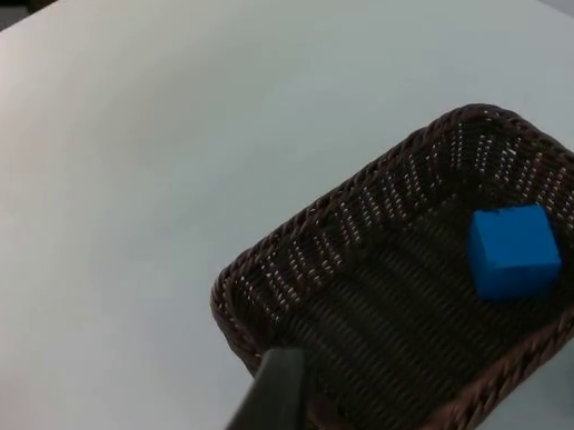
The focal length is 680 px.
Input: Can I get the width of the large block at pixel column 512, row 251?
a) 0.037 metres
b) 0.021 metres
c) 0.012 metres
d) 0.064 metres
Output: d
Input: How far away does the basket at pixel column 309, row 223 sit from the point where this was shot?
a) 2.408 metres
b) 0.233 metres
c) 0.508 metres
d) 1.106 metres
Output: c
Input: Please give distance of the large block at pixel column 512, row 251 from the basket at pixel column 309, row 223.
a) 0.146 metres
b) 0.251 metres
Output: a
